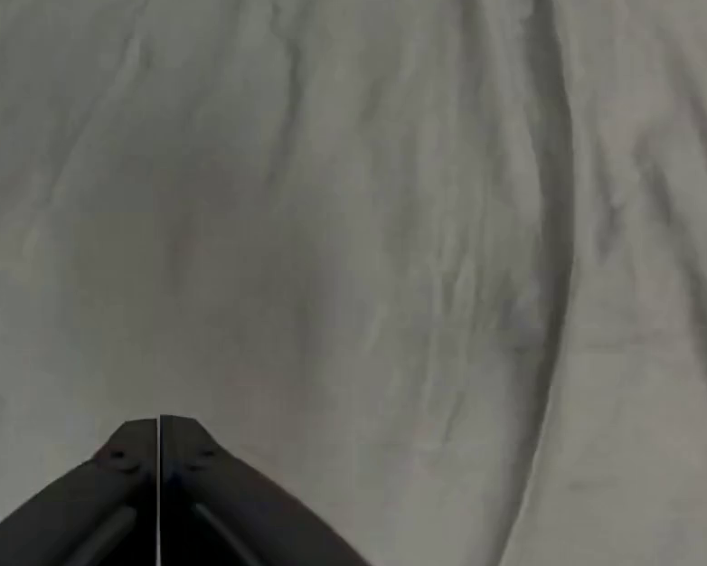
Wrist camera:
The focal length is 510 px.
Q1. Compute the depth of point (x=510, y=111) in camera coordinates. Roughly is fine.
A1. 0.22 meters

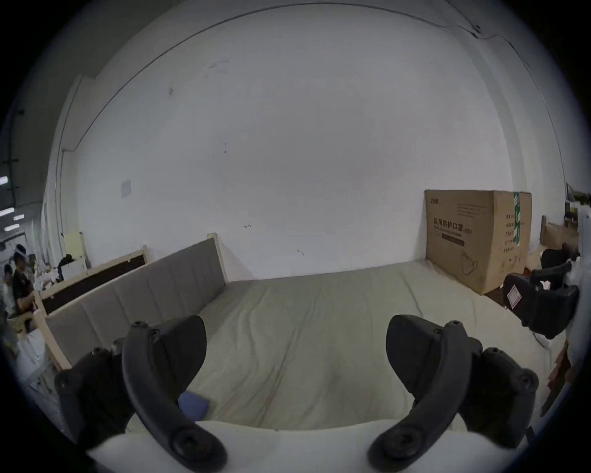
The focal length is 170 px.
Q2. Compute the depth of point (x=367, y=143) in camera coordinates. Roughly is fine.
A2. 0.96 meters

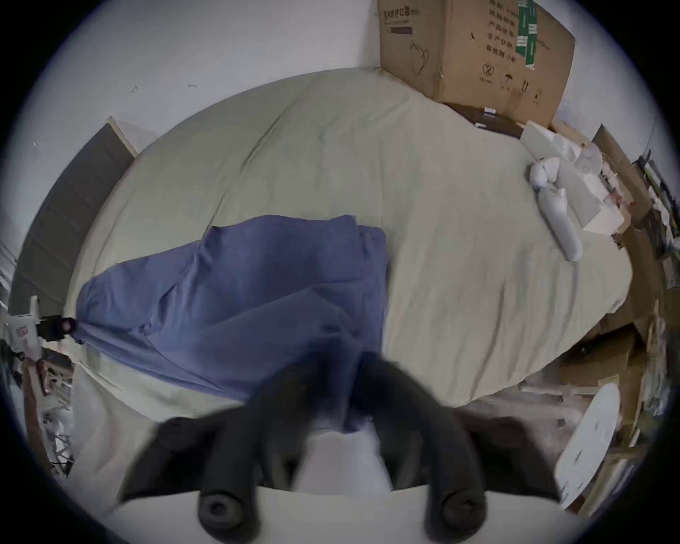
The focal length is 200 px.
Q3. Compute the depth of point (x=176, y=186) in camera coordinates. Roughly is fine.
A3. 0.30 meters

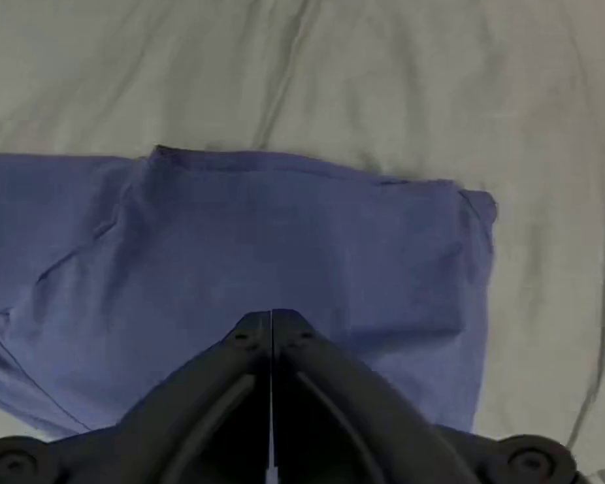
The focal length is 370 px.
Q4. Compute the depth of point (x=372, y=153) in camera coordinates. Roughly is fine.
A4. 0.20 meters

